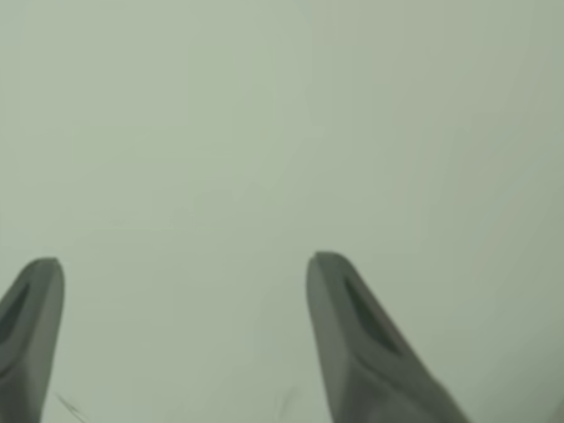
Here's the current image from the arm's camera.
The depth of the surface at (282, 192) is 21 in.
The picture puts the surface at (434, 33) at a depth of 19 in.
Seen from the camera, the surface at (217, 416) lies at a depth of 26 in.
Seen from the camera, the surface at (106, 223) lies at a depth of 23 in.
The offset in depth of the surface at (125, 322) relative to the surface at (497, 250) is 3 in.
